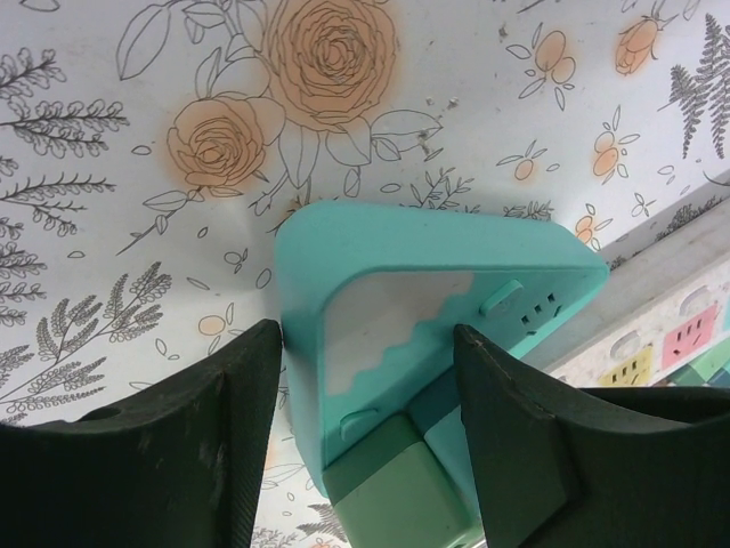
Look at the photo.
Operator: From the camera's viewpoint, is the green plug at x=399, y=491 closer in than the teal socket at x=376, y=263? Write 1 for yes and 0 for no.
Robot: 0
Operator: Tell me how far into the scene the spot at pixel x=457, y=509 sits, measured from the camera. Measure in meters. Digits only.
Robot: 0.144
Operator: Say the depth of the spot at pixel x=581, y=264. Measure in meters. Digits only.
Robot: 0.161
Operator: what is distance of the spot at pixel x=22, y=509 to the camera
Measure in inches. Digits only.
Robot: 1.7
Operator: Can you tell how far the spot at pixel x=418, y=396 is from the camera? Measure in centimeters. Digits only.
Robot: 16.4
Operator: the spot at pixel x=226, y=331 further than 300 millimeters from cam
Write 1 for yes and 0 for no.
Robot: 0
